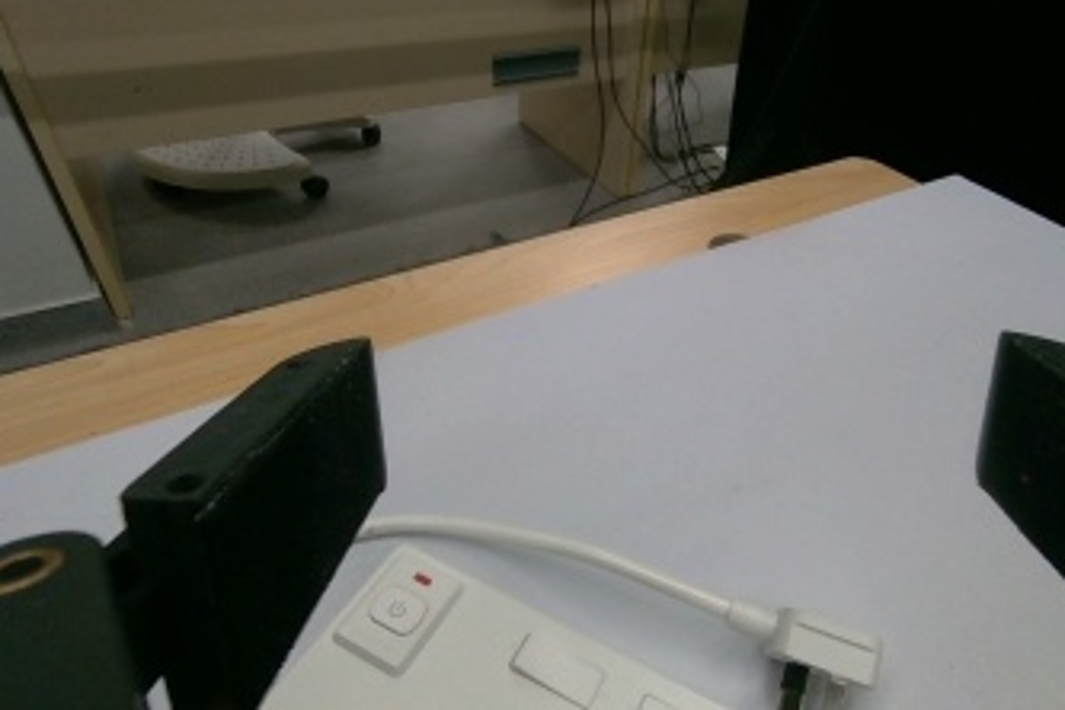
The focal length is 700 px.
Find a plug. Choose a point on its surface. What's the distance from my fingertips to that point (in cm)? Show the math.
Where the fingertips would meet: pixel (664, 372), depth ≈ 11.4 cm
Plug: pixel (813, 641), depth ≈ 23.7 cm
Forward = object depth − fingertip depth = 23.7 − 11.4 = 12.3 cm
Right of the fingertips ≈ 6.2 cm
Down from the fingertips ≈ 10.0 cm
Total distance = √(forward² + right² + down²) = √(12.3² + 6.2² + 10.0²) = 17.0 cm
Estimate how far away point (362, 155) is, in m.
1.91
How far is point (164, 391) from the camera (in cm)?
37.4
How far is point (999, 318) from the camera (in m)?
0.46
